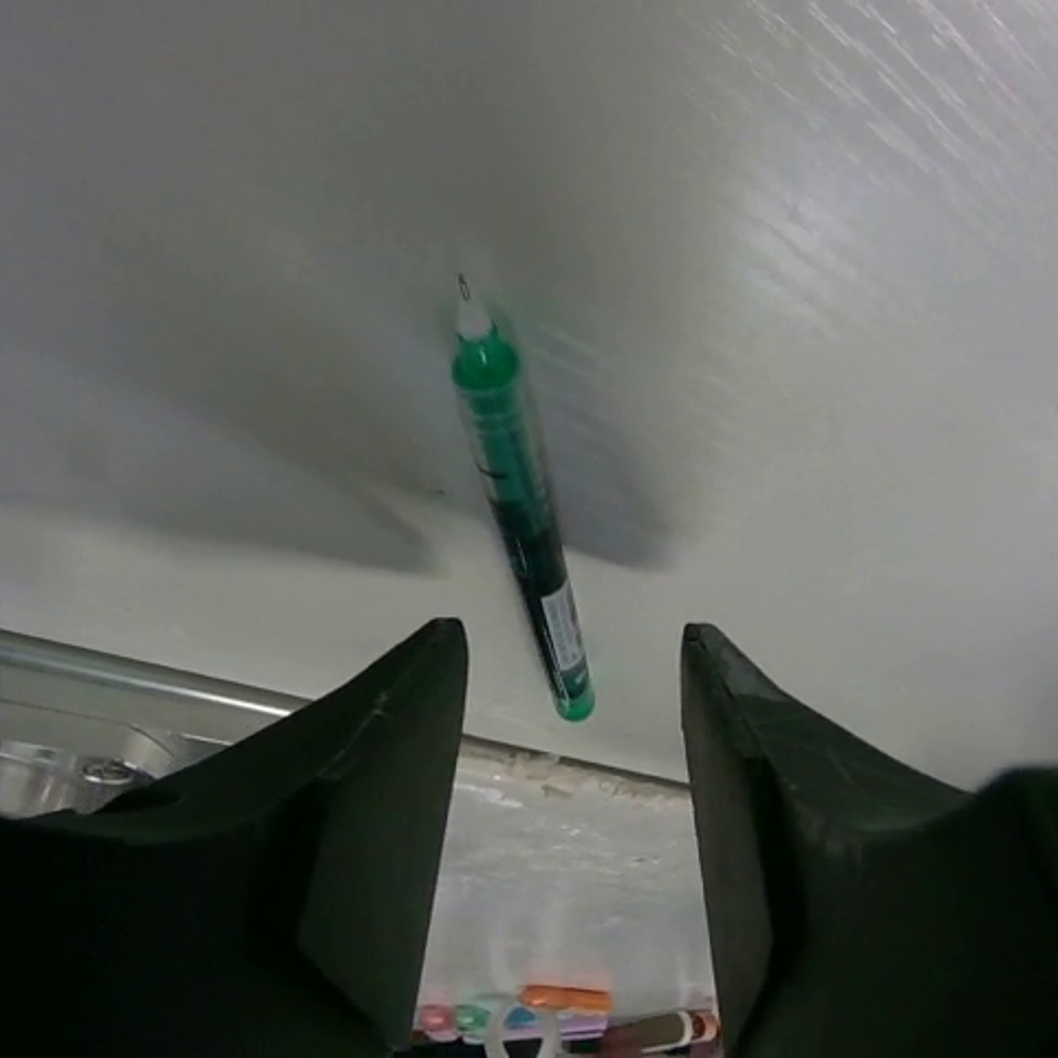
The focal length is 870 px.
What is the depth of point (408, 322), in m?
0.11
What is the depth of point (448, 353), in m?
0.12
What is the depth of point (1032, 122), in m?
0.09
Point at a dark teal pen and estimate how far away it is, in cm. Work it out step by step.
Position in the image: (521, 508)
Opposite edges: (490, 506), (551, 490)
Apparent size = √((551 − 490)² + (506 − 490)²) = 63 px
True size ≈ 1.0 cm
Distance from the camera = focal length × true size ÷ apparent size = 870 × 1.0 ÷ 63 = 13.8 cm
